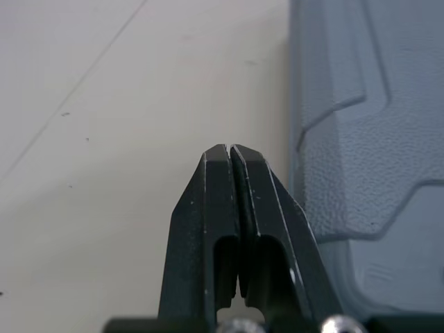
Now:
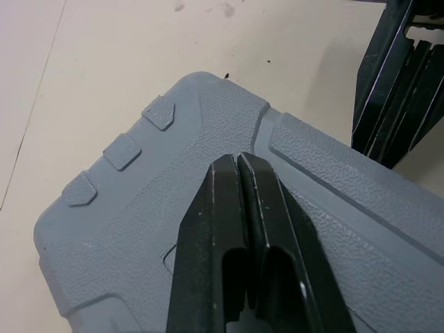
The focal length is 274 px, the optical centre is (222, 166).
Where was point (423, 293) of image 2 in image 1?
out of view
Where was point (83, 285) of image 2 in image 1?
[306, 53]
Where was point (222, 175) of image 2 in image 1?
on the gripper
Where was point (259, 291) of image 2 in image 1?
on the gripper
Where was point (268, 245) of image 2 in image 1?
on the gripper
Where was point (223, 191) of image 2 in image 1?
on the gripper
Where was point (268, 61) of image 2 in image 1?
out of view
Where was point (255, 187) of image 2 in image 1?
on the gripper
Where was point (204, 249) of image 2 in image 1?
on the gripper
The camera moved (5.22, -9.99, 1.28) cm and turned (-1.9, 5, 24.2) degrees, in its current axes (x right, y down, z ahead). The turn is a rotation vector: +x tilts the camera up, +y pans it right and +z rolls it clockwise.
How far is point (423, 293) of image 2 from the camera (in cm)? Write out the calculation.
Same point in image 1: out of view, so can't triangulate
Depth: about 7.1 cm
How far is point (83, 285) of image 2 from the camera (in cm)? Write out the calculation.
Same point in image 1: (306, 53)
Lens distortion: small
Without the rotation = (306, 53) rotated by (1.9, -5, -24.2) degrees = (227, 24)
Disparity in y = 24 - 285 = -261 px
Pixels from centre = 24 - 166 = -142 px
Depth = (focal length * move down - pixels from centre * move ahead) / disparity = (274 * (-9.99) - (-142) * 1.28) / (-261) = (-2737.26 - (-181.76)) / (-261) = -2555.5 / (-261) = 9.8 cm
